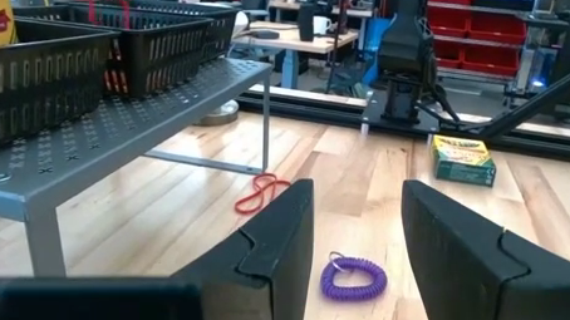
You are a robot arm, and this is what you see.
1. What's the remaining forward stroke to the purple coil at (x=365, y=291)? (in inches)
Approx. 6.4 inches
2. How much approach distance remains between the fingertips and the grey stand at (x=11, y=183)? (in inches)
Approx. 2.4 inches
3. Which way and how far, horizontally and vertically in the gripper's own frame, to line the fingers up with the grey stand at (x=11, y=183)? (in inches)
Left 5.8 inches / down 1.1 inches
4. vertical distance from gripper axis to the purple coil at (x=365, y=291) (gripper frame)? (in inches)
Down 6.9 inches
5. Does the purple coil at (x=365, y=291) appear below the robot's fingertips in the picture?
Yes
